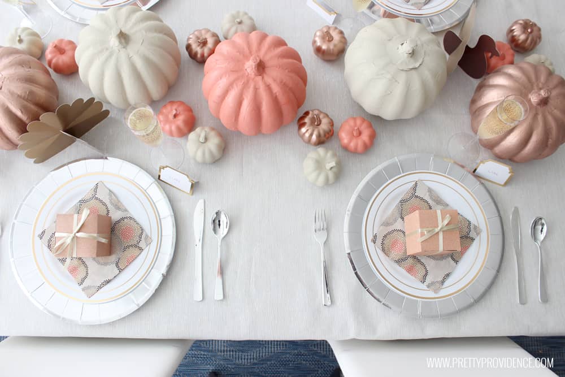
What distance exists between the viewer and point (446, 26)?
3.47 ft

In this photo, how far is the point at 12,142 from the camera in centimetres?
91

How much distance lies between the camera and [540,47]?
1082mm

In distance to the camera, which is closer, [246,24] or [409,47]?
[409,47]

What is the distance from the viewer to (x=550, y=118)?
855 mm

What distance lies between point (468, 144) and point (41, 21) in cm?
136

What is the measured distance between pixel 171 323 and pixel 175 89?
67cm

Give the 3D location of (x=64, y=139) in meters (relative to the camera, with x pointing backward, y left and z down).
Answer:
(-0.91, 0.58, -0.13)

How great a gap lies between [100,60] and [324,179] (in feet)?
2.12

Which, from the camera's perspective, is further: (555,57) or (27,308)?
(555,57)

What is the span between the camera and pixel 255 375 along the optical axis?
4.96ft

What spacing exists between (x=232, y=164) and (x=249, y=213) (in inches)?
6.0

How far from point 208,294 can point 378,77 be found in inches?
27.9

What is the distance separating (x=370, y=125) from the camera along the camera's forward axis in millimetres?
975

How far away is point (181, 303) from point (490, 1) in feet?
4.35

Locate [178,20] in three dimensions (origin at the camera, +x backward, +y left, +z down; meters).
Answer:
(-1.10, 0.33, -0.54)

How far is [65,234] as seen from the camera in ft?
2.68

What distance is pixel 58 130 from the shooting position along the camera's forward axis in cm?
88

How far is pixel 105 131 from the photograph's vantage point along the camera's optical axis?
1.01 metres

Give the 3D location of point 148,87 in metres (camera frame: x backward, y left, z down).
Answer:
(-0.92, 0.36, -0.27)
